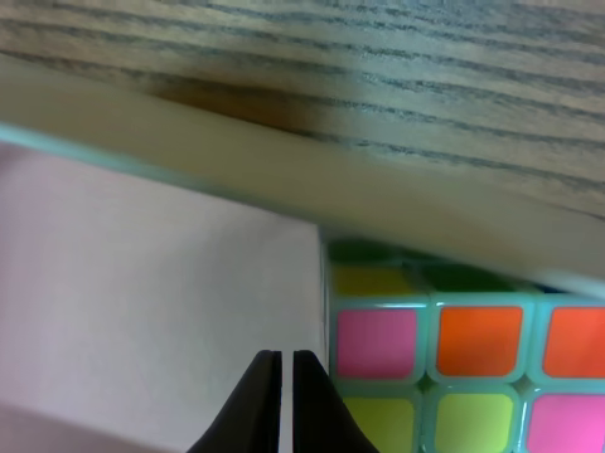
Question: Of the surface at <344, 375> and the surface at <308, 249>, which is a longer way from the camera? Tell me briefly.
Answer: The surface at <308, 249>.

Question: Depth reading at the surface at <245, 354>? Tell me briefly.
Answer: I'd estimate 14.4 cm.

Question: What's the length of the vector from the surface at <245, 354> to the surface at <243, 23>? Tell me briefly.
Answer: 10.8 cm

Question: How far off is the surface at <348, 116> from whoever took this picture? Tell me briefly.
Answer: Around 12.3 cm.

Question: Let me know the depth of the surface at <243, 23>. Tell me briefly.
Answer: Roughly 11.6 cm from the viewpoint.

